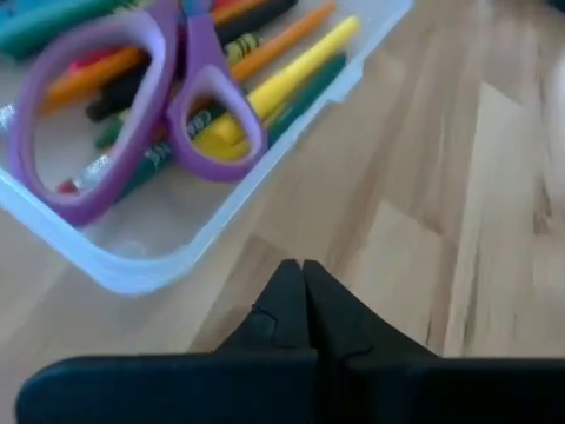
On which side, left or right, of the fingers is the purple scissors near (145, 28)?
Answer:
left
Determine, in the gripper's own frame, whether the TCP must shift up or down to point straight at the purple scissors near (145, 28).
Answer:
up
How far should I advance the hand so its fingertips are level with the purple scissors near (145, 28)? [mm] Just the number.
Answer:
59
